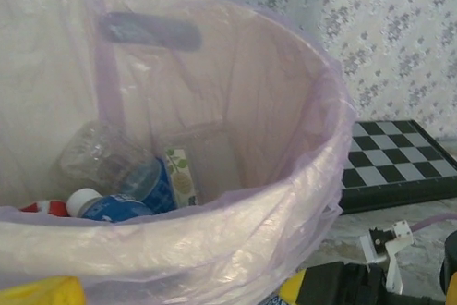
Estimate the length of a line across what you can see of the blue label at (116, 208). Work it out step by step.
Physical size ≈ 4.5 cm
Edges: (88, 208), (148, 208)
Apparent size = 148 − 88 = 60 px
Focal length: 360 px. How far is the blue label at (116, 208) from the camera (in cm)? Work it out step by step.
Depth = focal length × physical size ÷ apparent size = 360 × 4.5 ÷ 60 = 27.0 cm
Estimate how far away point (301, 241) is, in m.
0.176
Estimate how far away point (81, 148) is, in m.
0.364
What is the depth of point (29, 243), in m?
0.114
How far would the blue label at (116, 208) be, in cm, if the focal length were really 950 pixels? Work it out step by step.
Depth = focal length × physical size ÷ apparent size = 950 × 4.5 ÷ 60 = 71.2 cm
